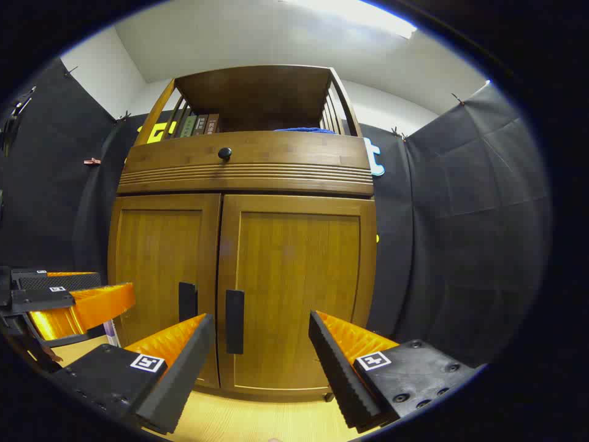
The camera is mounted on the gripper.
Operator: How far does the camera sit from the point at (397, 249), in meters?
Robot: 0.960 m.
Operator: is the point at (378, 179) further away than 0.78 m from cam
Reply YES or NO.
Robot: YES.
Operator: Would the point at (260, 315) be more than 0.19 m from the camera in this shot? Reply YES or NO.
Robot: YES.
